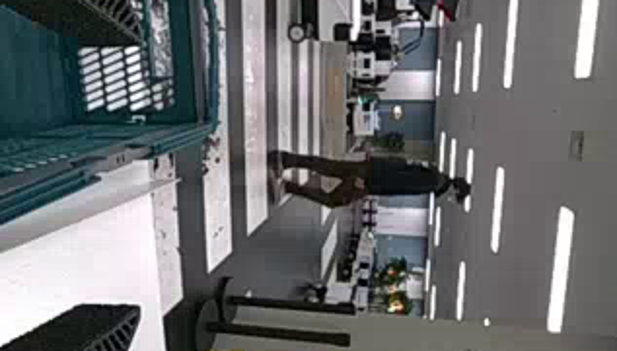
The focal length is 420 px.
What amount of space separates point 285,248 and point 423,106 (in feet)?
29.77

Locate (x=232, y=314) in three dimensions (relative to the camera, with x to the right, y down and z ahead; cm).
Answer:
(-52.9, 96.9, 292.4)

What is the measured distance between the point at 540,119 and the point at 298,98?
106.16 inches

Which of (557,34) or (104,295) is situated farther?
(557,34)

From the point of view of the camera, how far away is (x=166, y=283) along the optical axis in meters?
2.12

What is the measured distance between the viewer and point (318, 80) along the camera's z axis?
20.012 feet

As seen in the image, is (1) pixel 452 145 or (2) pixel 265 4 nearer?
(2) pixel 265 4

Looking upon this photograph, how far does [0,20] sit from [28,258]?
213 millimetres

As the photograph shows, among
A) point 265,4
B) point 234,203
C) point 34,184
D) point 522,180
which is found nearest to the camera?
point 34,184

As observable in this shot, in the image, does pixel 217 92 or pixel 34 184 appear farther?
pixel 217 92

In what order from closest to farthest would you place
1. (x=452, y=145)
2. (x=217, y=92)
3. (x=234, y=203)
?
(x=217, y=92)
(x=234, y=203)
(x=452, y=145)

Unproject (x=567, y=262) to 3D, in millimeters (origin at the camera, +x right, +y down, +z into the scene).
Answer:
(2327, 781, 3797)

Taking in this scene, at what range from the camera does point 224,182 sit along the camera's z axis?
9.224 feet

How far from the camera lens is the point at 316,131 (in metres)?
6.13

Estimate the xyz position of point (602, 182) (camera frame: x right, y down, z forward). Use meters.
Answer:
(2.263, 0.053, 3.252)

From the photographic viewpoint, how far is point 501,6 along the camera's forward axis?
6553 mm

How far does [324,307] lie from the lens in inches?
109.40

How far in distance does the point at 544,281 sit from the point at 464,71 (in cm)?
635.7

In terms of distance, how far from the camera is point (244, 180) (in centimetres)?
318.2

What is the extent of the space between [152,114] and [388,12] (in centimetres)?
994.2

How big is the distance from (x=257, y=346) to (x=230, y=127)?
142.6 cm

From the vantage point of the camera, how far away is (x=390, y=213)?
13.92 m

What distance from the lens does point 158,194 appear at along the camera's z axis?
2.00m
